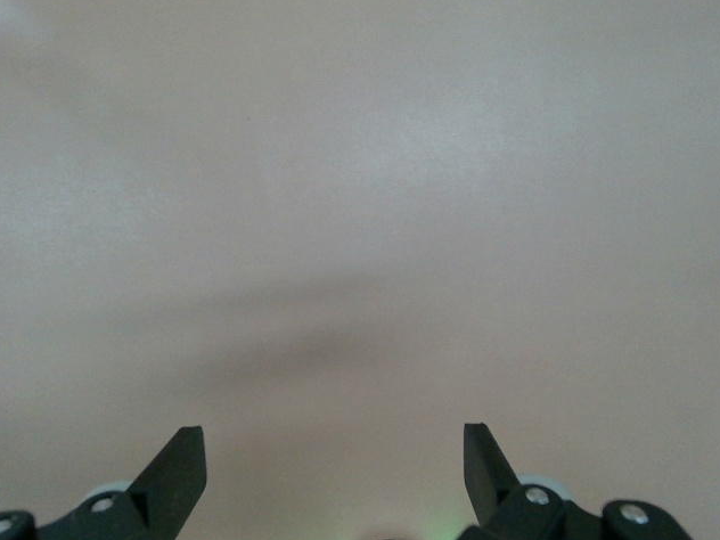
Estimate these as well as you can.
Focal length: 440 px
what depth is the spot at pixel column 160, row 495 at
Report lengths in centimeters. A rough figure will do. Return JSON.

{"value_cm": 12}

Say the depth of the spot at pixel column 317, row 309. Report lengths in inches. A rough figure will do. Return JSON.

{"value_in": 25}

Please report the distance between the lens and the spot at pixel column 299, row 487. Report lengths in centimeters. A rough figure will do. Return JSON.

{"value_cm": 69}

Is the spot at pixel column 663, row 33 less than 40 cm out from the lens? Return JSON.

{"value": false}

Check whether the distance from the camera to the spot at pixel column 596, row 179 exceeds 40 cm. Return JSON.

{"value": true}

